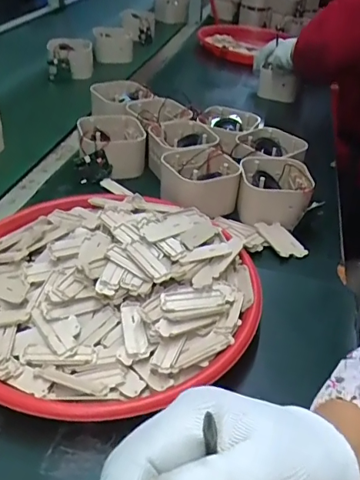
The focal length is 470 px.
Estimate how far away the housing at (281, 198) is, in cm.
61.7
